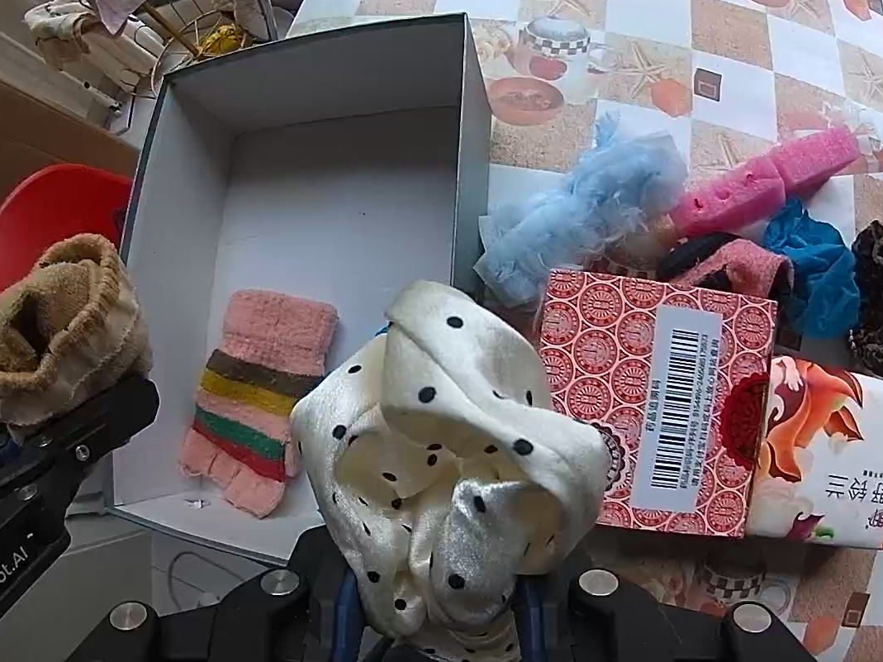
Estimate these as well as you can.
Seen from the camera, which direction should I sweep my arm to get from the pink sponge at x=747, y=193 over to the cream polka-dot scrunchie at x=448, y=477: right or left?
left
If a sideways scanning beam hits the blue scrunchie at x=820, y=306 after the cream polka-dot scrunchie at x=448, y=477, is it travelling toward the left or right?
right
Suppose a robot drags the blue scrunchie at x=820, y=306 a little to the left. Relative to the image, is that toward the centre or away from the centre?
toward the centre
